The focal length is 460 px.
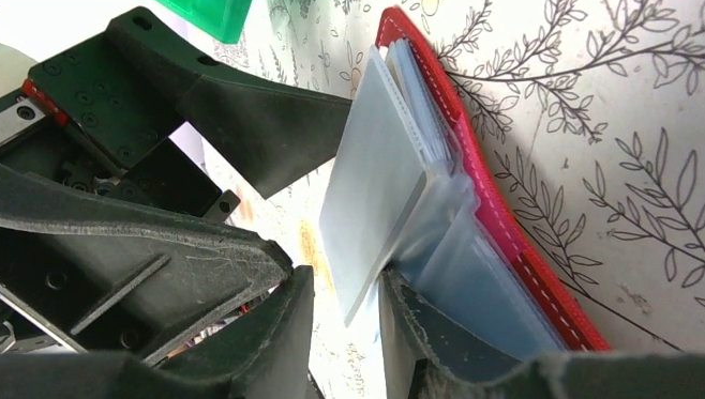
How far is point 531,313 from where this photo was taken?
0.340 ft

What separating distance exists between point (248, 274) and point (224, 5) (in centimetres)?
17.0

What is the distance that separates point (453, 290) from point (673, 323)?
0.050m

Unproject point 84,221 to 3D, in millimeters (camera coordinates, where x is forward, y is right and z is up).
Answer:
(125, -74, -6)

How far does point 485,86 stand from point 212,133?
130mm

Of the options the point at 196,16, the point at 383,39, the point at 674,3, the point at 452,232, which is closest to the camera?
the point at 674,3

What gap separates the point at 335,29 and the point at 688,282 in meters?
0.164

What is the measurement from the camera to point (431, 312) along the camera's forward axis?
100 mm

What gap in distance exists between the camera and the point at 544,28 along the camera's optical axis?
0.105 meters

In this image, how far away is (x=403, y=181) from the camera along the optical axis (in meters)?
0.134

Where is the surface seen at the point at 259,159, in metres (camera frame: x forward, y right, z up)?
(0.210, -0.042, 0.018)

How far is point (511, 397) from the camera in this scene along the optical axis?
38 millimetres

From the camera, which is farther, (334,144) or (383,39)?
(334,144)

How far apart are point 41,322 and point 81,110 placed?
84mm

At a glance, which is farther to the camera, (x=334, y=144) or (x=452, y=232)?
(x=334, y=144)

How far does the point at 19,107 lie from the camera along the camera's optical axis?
0.171m

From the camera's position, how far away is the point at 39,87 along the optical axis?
173mm

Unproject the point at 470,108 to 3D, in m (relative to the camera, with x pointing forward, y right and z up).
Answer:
(0.132, 0.033, 0.026)

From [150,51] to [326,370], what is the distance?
22.4 centimetres

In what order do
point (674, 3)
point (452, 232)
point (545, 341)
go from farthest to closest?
point (452, 232) → point (545, 341) → point (674, 3)

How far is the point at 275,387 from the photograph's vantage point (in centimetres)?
7.5

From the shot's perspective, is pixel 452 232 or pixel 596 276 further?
pixel 452 232

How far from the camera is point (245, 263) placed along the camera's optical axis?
0.402ft
